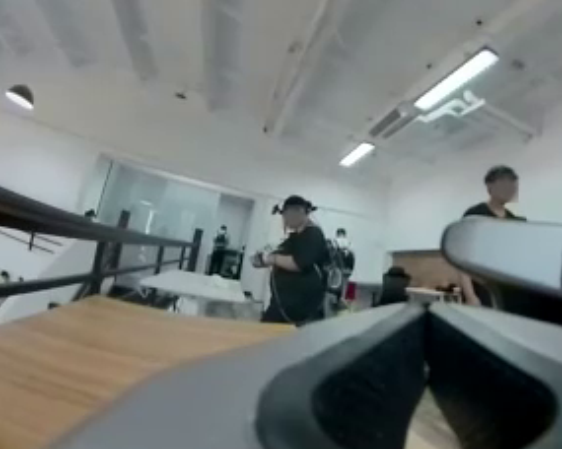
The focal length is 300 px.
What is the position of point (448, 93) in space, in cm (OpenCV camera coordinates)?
(158.3, -128.9, 240.0)

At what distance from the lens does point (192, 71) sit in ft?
15.462

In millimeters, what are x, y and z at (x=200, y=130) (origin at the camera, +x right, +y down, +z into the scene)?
(-1543, -1647, 5594)

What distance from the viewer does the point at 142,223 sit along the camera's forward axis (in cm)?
605.4

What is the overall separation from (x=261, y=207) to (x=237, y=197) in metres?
0.723

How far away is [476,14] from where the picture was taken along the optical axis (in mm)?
1883

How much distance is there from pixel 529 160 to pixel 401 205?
9.036 feet

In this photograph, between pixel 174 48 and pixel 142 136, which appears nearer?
pixel 174 48

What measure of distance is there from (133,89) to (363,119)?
13.869 feet

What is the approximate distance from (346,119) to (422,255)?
264.8 cm

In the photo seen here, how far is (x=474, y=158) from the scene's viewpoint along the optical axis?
3.699 metres

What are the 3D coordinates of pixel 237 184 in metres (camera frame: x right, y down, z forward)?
(-0.803, -0.721, 5.716)

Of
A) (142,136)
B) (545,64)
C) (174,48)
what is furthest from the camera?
(142,136)

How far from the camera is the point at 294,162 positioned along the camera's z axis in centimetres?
580.1

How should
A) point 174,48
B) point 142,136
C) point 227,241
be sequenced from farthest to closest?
point 227,241 > point 142,136 > point 174,48

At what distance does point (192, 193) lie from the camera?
20.416 ft

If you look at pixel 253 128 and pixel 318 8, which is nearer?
pixel 318 8

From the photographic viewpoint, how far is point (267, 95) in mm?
4701

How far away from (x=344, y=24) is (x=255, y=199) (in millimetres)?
3712

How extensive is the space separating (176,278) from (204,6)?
275.9 cm

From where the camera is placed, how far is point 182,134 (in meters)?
5.547

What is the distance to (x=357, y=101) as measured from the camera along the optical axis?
408.4 cm

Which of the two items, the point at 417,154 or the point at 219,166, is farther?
the point at 219,166
